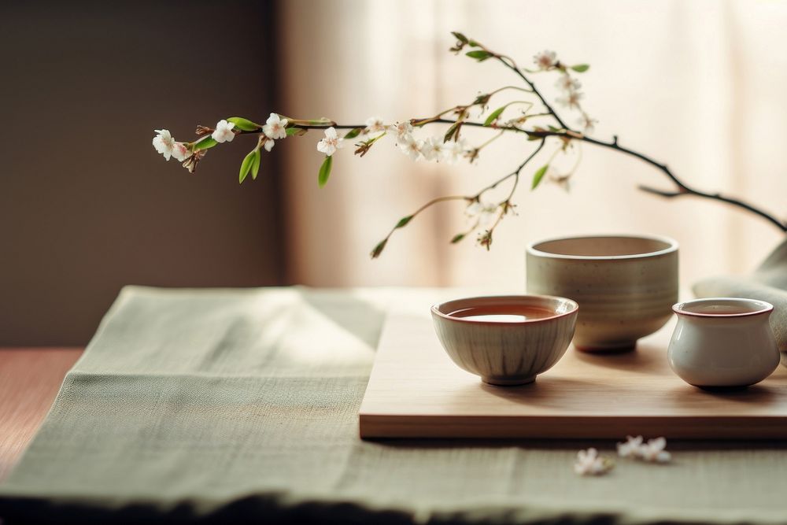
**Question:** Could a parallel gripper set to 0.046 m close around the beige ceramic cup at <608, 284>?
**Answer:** no

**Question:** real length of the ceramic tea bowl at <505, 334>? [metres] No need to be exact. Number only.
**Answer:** 0.09

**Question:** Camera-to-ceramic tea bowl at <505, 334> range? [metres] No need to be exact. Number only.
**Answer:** 0.82

